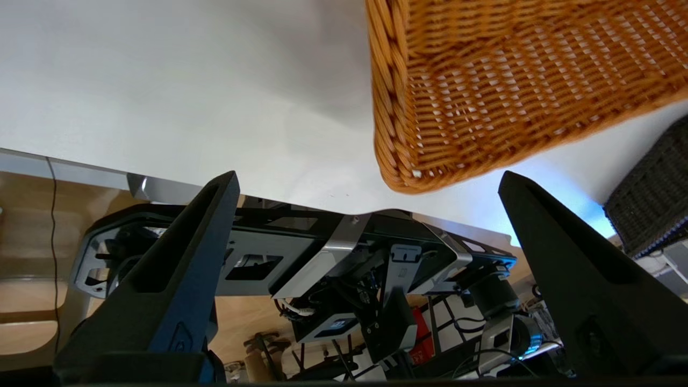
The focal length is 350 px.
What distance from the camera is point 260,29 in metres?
0.194

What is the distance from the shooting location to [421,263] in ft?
2.057

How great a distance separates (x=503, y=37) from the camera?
9.36 inches

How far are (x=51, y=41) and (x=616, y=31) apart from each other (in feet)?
1.113

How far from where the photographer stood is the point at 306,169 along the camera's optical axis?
296 mm

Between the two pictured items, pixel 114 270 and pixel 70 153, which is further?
pixel 114 270

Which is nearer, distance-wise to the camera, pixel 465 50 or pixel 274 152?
pixel 465 50

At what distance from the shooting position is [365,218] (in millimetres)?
498

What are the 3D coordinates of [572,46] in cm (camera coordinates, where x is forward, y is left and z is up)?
(23.5, -15.3, 10.4)

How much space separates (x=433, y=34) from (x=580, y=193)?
0.477 m

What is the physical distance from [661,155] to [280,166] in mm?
551

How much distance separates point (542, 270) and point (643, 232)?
1.985 ft

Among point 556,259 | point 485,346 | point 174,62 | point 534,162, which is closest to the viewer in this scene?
point 556,259

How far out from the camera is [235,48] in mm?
198

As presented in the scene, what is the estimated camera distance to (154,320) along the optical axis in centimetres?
6.8

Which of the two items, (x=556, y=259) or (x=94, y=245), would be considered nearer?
(x=556, y=259)

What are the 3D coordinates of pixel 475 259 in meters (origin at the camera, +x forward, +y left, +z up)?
(0.719, -0.263, -0.128)

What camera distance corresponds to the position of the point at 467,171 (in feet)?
0.689

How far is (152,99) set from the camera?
0.205 meters

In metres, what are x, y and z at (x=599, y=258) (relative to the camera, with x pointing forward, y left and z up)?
(0.086, -0.062, -0.015)

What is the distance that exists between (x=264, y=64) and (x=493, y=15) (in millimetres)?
152

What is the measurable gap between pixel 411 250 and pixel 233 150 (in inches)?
14.89

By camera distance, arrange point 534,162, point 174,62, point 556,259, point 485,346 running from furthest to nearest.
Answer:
point 485,346
point 534,162
point 174,62
point 556,259
